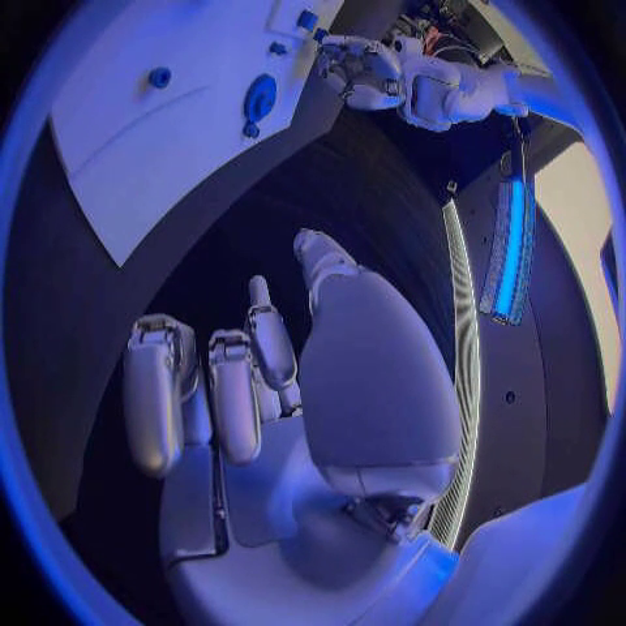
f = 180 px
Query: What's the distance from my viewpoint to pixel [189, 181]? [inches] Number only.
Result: 6.9
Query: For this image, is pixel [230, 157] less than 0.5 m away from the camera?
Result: Yes
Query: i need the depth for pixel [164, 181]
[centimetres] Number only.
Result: 13.6
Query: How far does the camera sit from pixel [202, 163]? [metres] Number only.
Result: 0.177
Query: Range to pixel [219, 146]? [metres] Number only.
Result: 0.185
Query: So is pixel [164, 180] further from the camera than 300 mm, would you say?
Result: No
